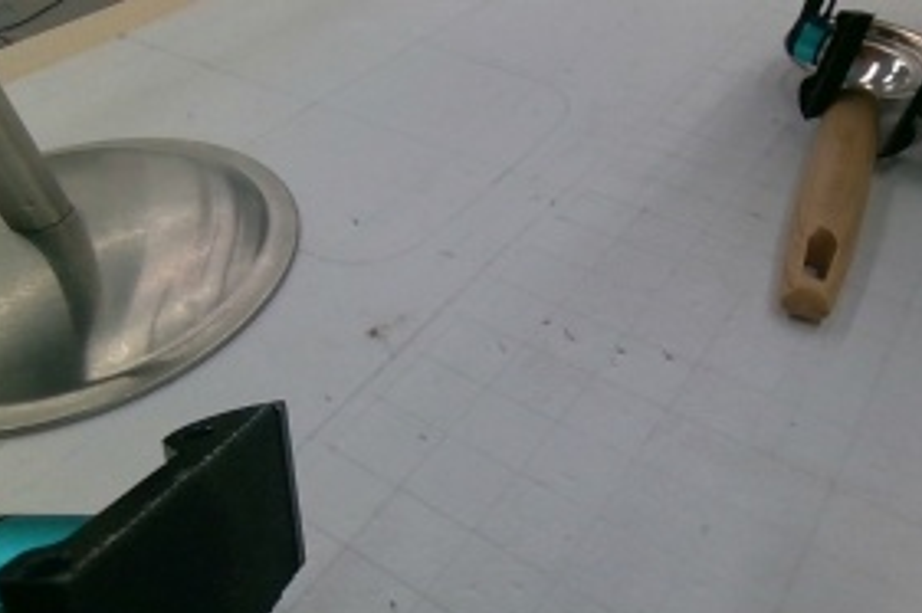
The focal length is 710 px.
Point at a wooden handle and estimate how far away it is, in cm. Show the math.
Location: (831, 201)
Endpoints: (799, 196), (863, 212)
Apparent span = √((863 − 799)² + (212 − 196)²) = 66 px
Actual span ≈ 2.2 cm
Distance from the camera = focal length × actual span ÷ apparent span = 710 × 2.2 ÷ 66 = 23.7 cm
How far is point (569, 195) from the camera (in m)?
0.270
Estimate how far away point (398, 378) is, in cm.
20.7
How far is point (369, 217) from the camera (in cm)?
26.0
